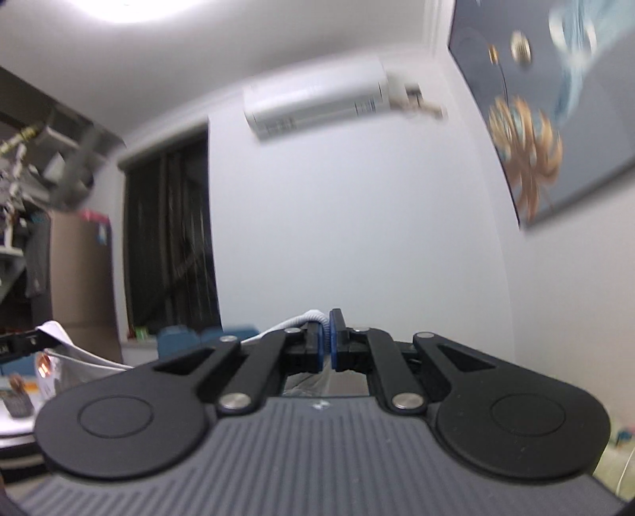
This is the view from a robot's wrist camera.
(1) What's the distance from my viewpoint to the cardboard box @ (79, 278)?
Solution: approximately 1.54 meters
(2) So how far away from us is point (342, 183) in this picture?
Solution: approximately 1.58 meters
(3) Can you tell how far point (254, 301) is from the camera?
Solution: approximately 1.58 meters
(4) How far is point (342, 183) to the cardboard box @ (79, 278)?
Solution: approximately 1.89 meters
(5) Give me the direct distance from point (446, 41) to point (322, 293).
Solution: approximately 1.58 meters
(6) Point (322, 293) is how far from the camera?
Solution: approximately 1.51 meters
(7) point (189, 121) vs point (446, 41), which is further away
Solution: point (189, 121)
